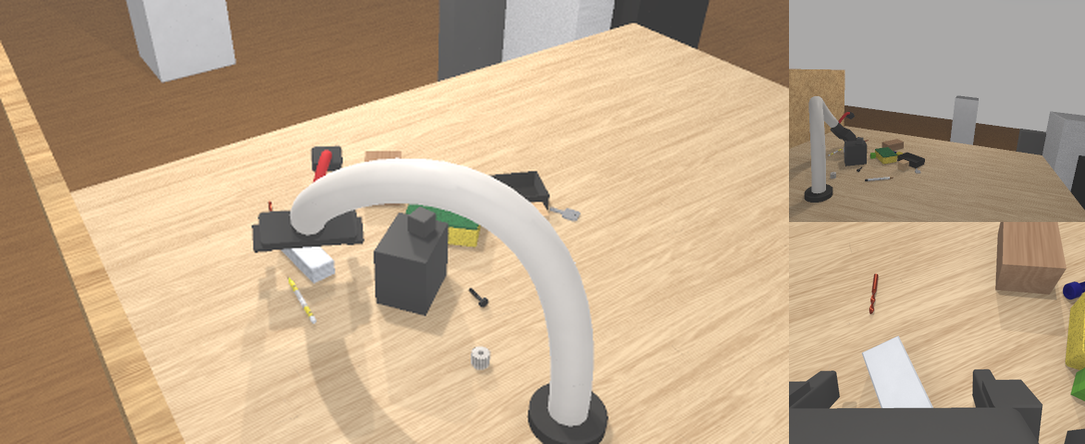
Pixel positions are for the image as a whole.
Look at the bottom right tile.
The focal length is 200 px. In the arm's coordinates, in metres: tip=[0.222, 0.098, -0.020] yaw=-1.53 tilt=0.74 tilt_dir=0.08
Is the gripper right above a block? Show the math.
Block: pixel (895, 376)
Where the gripper would land if it went straight down: (907, 386)
Offset right in the picture ~ -0.012 m
Offset up in the picture ~ 0.008 m
Picture right, in the arm's axes = (cos(yaw), sin(yaw)) = (cos(-1.53), sin(-1.53)) = (0.041, -0.999)
Picture up, in the arm's axes = (-sin(yaw), cos(yaw)) = (0.999, 0.041)
Move = offset right * picture right + offset up * picture up = -0.012 * (0.041, -0.999) + 0.008 * (0.999, 0.041) = (0.008, 0.012) m
New position = tip + move = (0.222, 0.098) + (0.008, 0.012) = (0.230, 0.110) m
Distance to move = sqrt(0.008**2 + 0.012**2) = 0.014 m
Lined up (within 0.02 m)? 0.014 < 0.02, so yes
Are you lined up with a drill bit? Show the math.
Drill bit: pixel (873, 292)
Where the gripper would land if it went straight down: (907, 386)
Offset right in the picture ~ -0.056 m
Offset up in the picture ~ 0.122 m
Picture right, in the arm's axes = (cos(yaw), sin(yaw)) = (cos(-1.53), sin(-1.53)) = (0.041, -0.999)
Picture up, in the arm's axes = (-sin(yaw), cos(yaw)) = (0.999, 0.041)
Move = offset right * picture right + offset up * picture up = -0.056 * (0.041, -0.999) + 0.122 * (0.999, 0.041) = (0.120, 0.061) m
New position = tip + move = (0.222, 0.098) + (0.120, 0.061) = (0.342, 0.159) m
Distance to move = sqrt(0.120**2 + 0.061**2) = 0.135 m
Lined up (within 0.02 m)? 0.135 >= 0.02, so no
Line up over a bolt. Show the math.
Bolt: pixel (1073, 289)
Where the gripper would land if it went straight down: (907, 386)
Offset right in the picture ~ 0.172 m
Offset up in the picture ~ 0.103 m
Picture right, in the arm's axes = (cos(yaw), sin(yaw)) = (cos(-1.53), sin(-1.53)) = (0.041, -0.999)
Picture up, in the arm's axes = (-sin(yaw), cos(yaw)) = (0.999, 0.041)
Move = offset right * picture right + offset up * picture up = 0.172 * (0.041, -0.999) + 0.103 * (0.999, 0.041) = (0.110, -0.168) m
New position = tip + move = (0.222, 0.098) + (0.110, -0.168) = (0.332, -0.070) m
Distance to move = sqrt(0.110**2 + (-0.168)**2) = 0.201 m
Already lined up (within 0.02 m)? 0.201 >= 0.02, so no
